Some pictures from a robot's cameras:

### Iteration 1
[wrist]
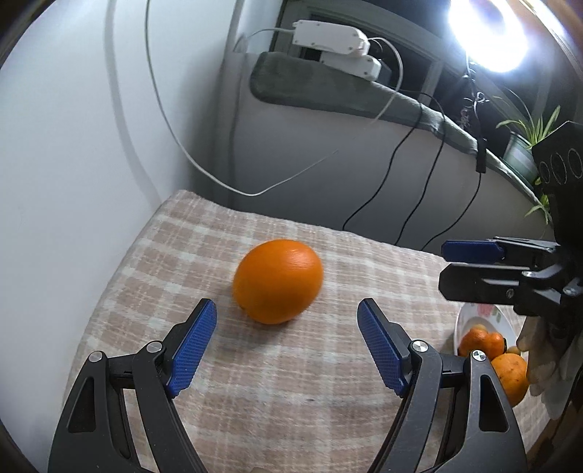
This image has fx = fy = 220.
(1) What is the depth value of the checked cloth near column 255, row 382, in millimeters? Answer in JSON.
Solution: {"answer_mm": 141}
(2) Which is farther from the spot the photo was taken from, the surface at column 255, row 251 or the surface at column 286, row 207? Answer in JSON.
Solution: {"answer": "surface at column 286, row 207"}
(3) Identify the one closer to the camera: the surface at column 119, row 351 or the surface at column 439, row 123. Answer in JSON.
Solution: {"answer": "surface at column 119, row 351"}
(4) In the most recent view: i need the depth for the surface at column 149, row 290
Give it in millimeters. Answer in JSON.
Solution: {"answer_mm": 170}
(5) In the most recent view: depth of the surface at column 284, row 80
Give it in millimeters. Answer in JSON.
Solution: {"answer_mm": 278}

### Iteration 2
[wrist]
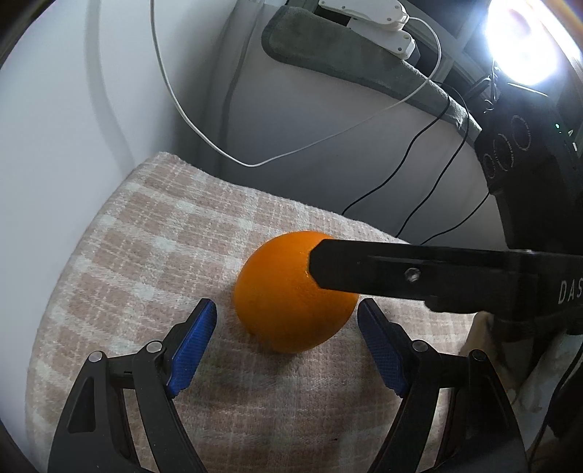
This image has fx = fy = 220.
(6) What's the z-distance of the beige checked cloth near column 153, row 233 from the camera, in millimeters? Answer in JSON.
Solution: {"answer_mm": 140}

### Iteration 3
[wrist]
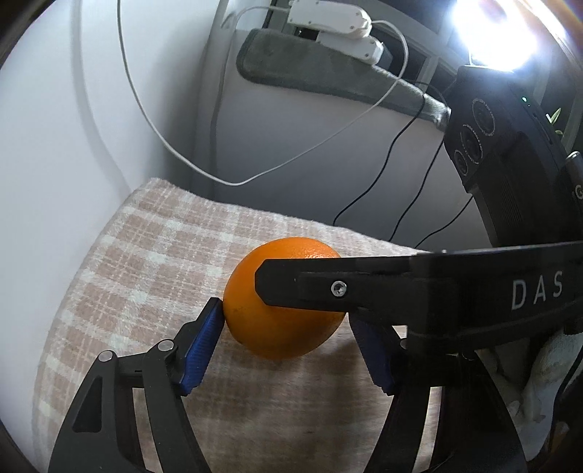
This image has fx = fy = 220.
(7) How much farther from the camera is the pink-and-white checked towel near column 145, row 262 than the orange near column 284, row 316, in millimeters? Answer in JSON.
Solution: {"answer_mm": 60}
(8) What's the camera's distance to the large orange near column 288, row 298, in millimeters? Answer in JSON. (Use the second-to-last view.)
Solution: {"answer_mm": 94}
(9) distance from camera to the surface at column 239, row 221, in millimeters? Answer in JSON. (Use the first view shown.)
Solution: {"answer_mm": 256}
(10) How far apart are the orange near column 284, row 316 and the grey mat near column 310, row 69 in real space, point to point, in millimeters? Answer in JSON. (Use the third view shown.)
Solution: {"answer_mm": 309}
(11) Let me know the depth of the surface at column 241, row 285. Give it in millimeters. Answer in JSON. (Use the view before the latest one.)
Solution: {"answer_mm": 106}
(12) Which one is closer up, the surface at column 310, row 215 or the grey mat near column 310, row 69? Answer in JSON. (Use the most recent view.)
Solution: {"answer": "grey mat near column 310, row 69"}
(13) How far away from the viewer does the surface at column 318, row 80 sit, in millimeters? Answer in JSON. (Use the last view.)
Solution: {"answer_mm": 249}
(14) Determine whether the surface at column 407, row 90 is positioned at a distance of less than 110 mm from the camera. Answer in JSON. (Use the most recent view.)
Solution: {"answer": false}
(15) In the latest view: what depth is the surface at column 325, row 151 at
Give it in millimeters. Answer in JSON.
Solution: {"answer_mm": 328}
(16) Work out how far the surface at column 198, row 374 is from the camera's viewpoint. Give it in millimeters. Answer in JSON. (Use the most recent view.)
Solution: {"answer_mm": 69}
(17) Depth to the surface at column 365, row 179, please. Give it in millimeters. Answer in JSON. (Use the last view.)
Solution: {"answer_mm": 353}
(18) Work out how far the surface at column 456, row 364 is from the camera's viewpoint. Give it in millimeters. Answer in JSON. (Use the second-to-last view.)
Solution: {"answer_mm": 56}
